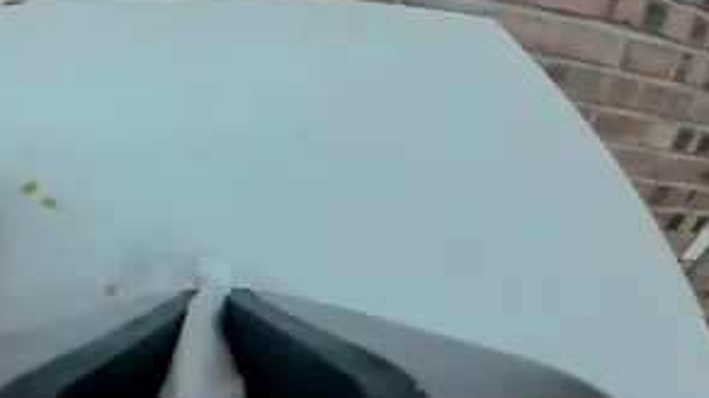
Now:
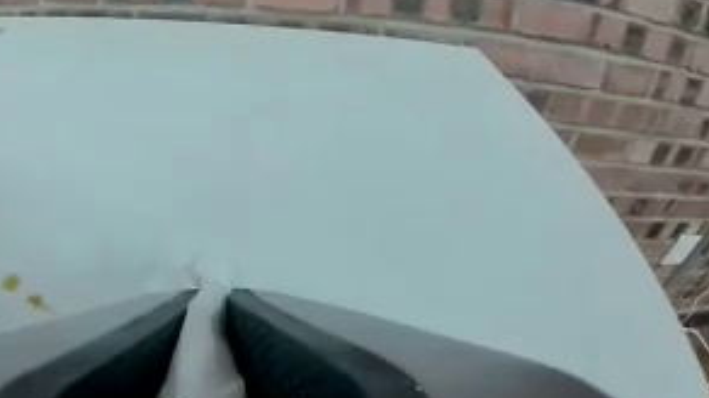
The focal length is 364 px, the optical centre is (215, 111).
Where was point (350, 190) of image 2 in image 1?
[350, 125]
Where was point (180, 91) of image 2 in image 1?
[197, 44]
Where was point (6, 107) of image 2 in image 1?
[33, 58]
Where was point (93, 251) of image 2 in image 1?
[104, 164]
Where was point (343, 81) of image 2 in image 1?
[354, 39]
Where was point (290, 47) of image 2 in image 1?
[305, 11]
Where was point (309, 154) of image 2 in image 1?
[313, 95]
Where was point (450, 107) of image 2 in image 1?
[458, 65]
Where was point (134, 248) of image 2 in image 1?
[142, 163]
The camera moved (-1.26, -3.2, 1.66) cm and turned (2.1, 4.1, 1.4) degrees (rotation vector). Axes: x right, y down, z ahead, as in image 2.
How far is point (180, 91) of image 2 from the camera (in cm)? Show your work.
Same point in image 1: (197, 44)
Lens distortion: small
Corrected for the turn = (197, 44) rotated by (-2.1, -4.1, -1.4) degrees = (169, 58)
Disparity in y = 58 - 91 = -33 px
Pixels from centre = 58 - 111 = -53 px
Depth = (focal length * move down - pixels from centre * move ahead) / disparity = (364 * (-3.2) - (-53) * 1.66) / (-33) = (-1164.8 - (-87.98)) / (-33) = -1076.82 / (-33) = 32.6 cm
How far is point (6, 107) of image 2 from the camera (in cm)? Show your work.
Same point in image 1: (33, 58)
Lens distortion: too large to triangulate
Depth by eye: about 30.4 cm
